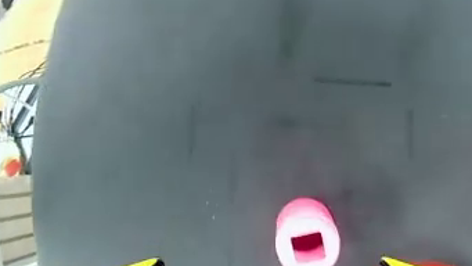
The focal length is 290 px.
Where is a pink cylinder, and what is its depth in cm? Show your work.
Location: (307, 238)
Edges: (276, 238), (338, 238)
Size in pixels = 338 - 276 = 62 px
Physical size ≈ 3.3 cm
Depth = focal length · physical size / size in pixels = 290 · 3.3 / 62 = 15.4 cm
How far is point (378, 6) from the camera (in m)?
0.197
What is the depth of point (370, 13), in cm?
19.8
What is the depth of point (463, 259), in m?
0.194
